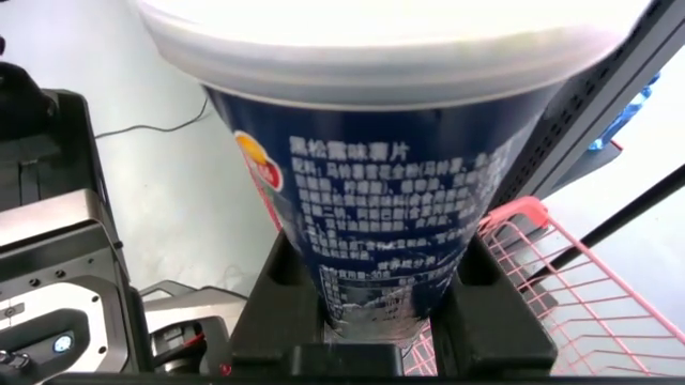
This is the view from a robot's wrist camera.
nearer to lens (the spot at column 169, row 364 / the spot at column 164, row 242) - The spot at column 169, row 364.
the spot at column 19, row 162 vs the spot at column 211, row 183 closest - The spot at column 19, row 162.
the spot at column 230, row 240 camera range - 48.1 inches.
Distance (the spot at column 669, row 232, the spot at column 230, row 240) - 56.2 inches.
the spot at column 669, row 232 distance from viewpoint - 43.7 inches.
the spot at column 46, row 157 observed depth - 17.6 inches.
